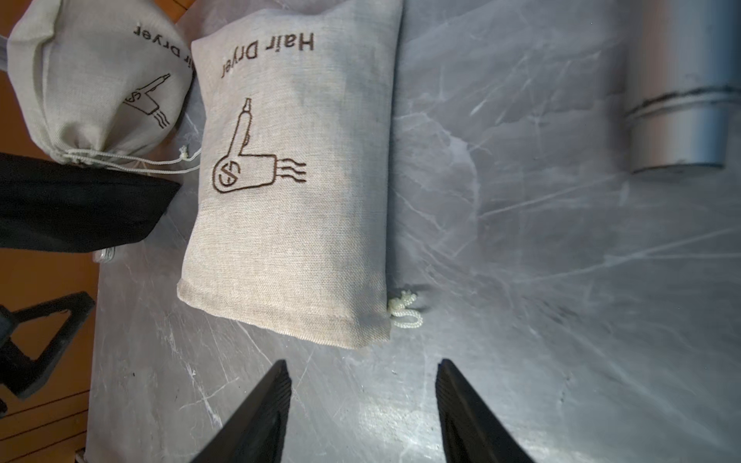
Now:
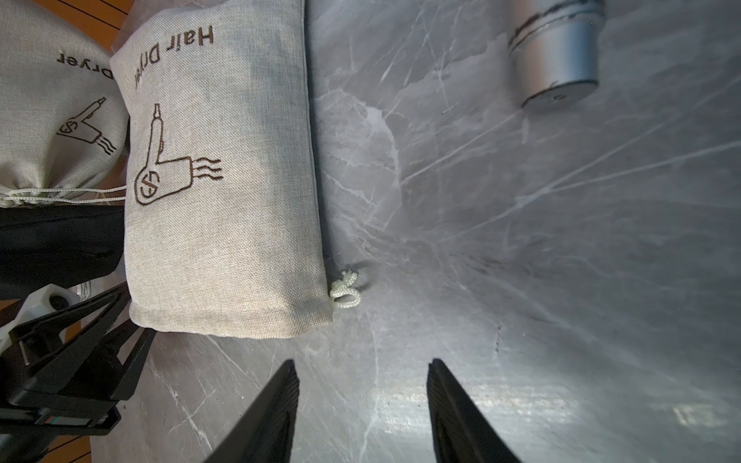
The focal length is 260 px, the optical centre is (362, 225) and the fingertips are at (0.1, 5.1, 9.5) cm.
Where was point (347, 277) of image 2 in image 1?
[406, 297]
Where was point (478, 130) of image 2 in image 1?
[572, 182]
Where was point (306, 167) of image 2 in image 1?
[382, 184]
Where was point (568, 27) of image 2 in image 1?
[706, 111]
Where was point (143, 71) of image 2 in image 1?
[236, 64]
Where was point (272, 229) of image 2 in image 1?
[348, 240]
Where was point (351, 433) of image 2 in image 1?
[385, 449]
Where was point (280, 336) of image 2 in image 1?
[343, 346]
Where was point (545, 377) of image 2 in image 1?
[613, 438]
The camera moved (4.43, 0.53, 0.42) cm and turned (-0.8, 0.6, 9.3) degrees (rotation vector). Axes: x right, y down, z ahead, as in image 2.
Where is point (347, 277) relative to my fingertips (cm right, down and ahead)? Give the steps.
Match in image 1: (406, 297)
Lens distortion: small
With the camera's turn undone = (406, 297) rotated by (0.8, -0.6, -9.3) degrees = (414, 285)
Disparity in x = 414 - 347 = 67 px
Pixels from centre = 414 - 362 = 52 px
Depth = (focal length * move right - pixels from centre * move ahead) / disparity = (260 * 4.43 - 52 * 0.42) / 67 = (1151.8 - 21.84) / 67 = 1129.96 / 67 = 16.9 cm
Right of the camera ~ -1.0 cm
Down from the camera ~ 3.1 cm
From the fingertips = (right, down, depth) - fingertips = (-1.0, 3.1, 16.9) - (0.1, 5.1, 9.5) = (-1.1, -2.0, 7.4) cm
Is that point where the fingertips would close? no
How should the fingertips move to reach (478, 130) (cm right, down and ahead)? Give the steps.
Match in image 1: (572, 182)
Lens distortion: small
With the camera's turn undone = (572, 182) rotated by (0.8, -0.6, -9.3) degrees = (558, 146)
Disparity in x = 558 - 478 = 80 px
Pixels from centre = 558 - 362 = 196 px
Depth = (focal length * move right - pixels from centre * move ahead) / disparity = (260 * 4.43 - 196 * 0.42) / 80 = (1151.8 - 82.32) / 80 = 1069.48 / 80 = 13.4 cm
Right of the camera ~ 6.0 cm
Down from the camera ~ -4.6 cm
From the fingertips = (right, down, depth) - fingertips = (6.0, -4.6, 13.4) - (0.1, 5.1, 9.5) = (5.9, -9.7, 3.9) cm
Is that point where the fingertips would close? no
